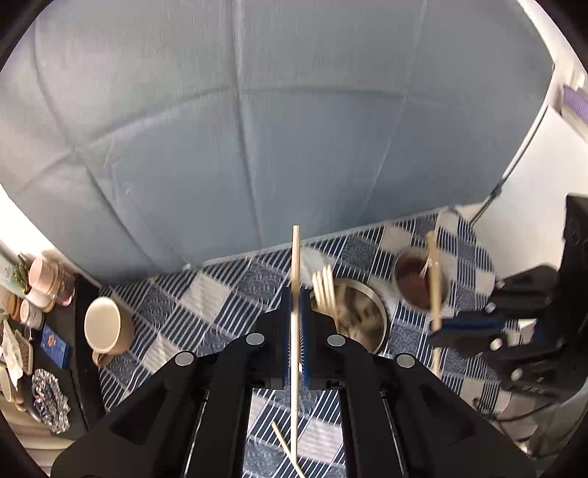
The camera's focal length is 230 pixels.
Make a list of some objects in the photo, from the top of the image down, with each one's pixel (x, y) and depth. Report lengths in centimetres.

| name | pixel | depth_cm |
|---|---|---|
| metal bowl | [408, 254] | 42.6 |
| brown cup | [413, 289] | 39.7 |
| metal bowl | [373, 342] | 22.0 |

